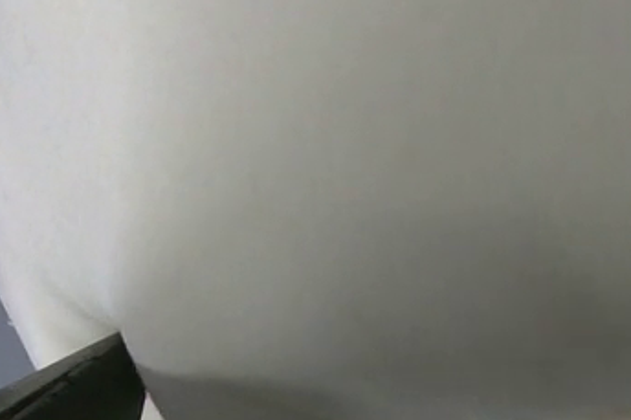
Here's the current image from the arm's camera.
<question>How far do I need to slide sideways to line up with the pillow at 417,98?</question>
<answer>0.4 in right</answer>
